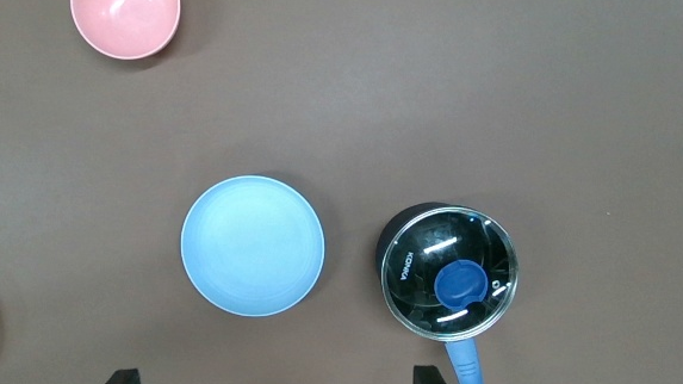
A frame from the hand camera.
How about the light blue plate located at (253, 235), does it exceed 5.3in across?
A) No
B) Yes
B) Yes
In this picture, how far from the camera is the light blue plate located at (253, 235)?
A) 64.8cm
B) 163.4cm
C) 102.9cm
A) 64.8cm
